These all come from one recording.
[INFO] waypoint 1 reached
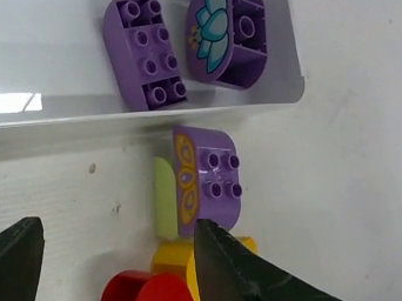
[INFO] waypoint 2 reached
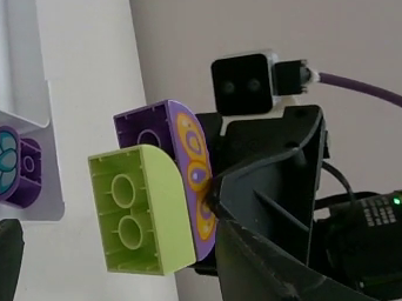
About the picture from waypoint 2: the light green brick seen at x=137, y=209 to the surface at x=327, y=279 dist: 3.4 inches
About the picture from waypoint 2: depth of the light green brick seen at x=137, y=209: 6.6 inches
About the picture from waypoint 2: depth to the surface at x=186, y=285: 32.6 inches
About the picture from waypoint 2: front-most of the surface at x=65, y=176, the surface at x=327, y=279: The surface at x=327, y=279
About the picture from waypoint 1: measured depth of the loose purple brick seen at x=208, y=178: 9.8 inches
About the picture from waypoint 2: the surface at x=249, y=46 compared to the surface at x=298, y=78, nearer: The surface at x=298, y=78
